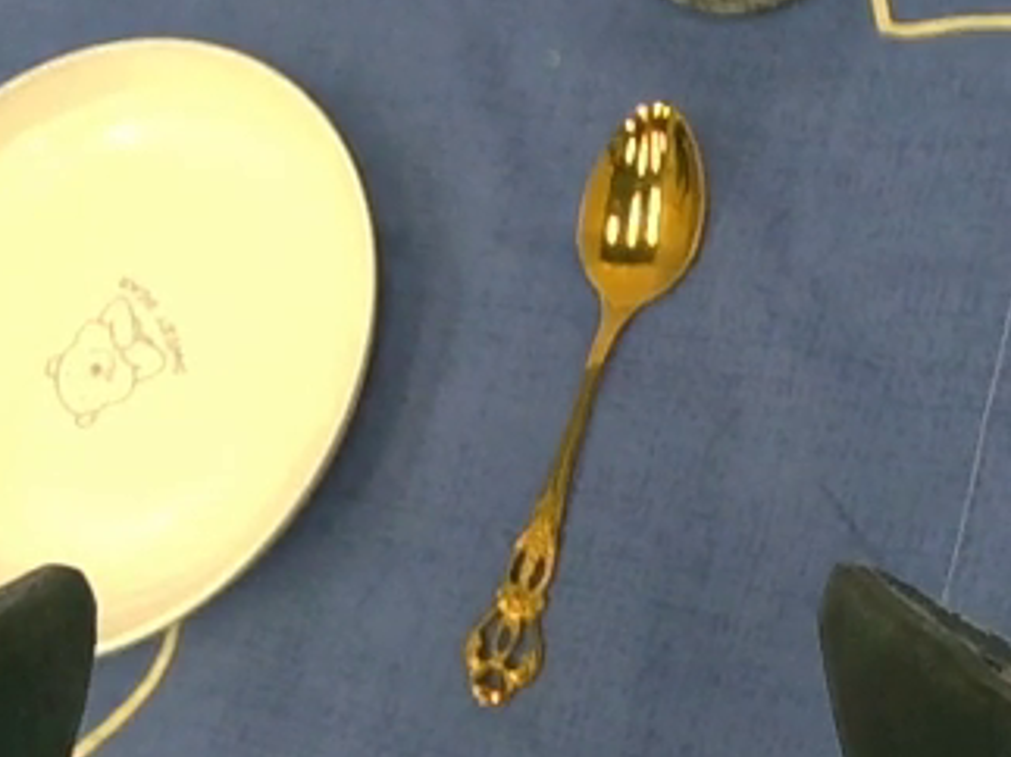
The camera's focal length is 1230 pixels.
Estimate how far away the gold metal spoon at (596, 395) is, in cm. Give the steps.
Real size ≈ 15.8 cm
Opposite edges: (518, 689), (672, 109)
Apparent size = sqrt((672 - 518)^2 + (689 - 109)^2) = 600 px
Distance from the camera = focal length * real size / apparent size = 1230 * 15.8 / 600 = 32.4 cm
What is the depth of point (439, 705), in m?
0.32
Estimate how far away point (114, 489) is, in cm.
36.7
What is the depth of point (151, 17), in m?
0.43
